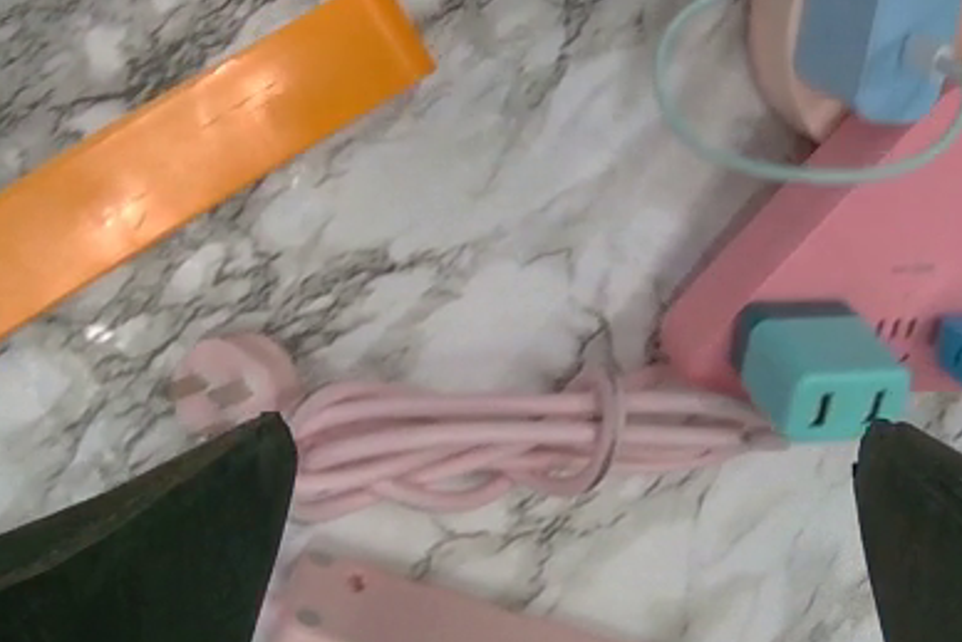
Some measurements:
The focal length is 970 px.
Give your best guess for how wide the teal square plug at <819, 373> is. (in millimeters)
52 mm wide.

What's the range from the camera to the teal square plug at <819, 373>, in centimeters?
The depth is 28.4 cm.

